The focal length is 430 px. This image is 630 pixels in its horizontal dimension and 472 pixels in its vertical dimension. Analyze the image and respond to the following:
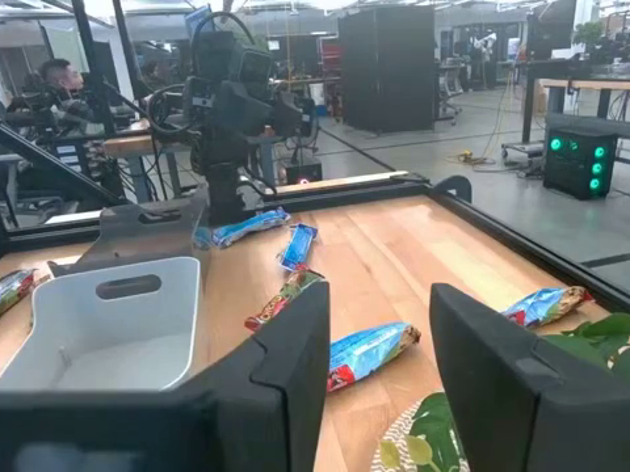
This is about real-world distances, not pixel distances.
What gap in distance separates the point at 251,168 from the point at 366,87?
4.775 metres

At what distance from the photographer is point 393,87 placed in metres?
5.074

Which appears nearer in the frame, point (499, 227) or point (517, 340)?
point (517, 340)

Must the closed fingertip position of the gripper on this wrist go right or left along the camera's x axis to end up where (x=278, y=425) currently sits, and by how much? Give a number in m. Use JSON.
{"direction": "left", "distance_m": 0.024}

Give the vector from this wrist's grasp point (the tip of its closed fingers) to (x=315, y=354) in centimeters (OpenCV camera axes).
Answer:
(-1.9, 0.3, -3.0)

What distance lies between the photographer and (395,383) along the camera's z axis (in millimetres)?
338

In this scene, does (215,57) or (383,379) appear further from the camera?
(215,57)

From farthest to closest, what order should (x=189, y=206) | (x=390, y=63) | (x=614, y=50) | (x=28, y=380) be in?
(x=390, y=63)
(x=614, y=50)
(x=189, y=206)
(x=28, y=380)

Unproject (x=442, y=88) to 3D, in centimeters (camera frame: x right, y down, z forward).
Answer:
(162.1, -186.7, 526.8)

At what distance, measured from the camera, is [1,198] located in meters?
0.723

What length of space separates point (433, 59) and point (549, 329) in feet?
17.327

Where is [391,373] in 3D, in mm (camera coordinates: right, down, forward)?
(64, 114, 350)

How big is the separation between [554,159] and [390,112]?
87.25 inches

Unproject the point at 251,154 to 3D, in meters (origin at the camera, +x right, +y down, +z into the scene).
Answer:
(-0.105, -0.137, 0.723)

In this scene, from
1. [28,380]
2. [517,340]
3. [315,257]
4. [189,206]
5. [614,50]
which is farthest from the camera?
[614,50]

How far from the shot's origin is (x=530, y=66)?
3668 mm

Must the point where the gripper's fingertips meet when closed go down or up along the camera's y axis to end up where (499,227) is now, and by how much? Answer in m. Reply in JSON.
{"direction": "up", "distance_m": 0.031}

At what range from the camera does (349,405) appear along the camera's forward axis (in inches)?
12.65

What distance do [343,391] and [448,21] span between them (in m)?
5.510

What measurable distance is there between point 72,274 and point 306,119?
348 millimetres

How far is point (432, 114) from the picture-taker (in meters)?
5.198

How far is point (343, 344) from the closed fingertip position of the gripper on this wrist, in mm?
259

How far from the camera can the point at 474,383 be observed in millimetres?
82

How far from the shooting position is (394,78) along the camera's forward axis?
16.537 feet

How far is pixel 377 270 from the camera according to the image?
529mm

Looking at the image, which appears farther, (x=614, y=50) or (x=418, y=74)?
(x=418, y=74)

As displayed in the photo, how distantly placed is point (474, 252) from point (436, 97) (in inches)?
200.86
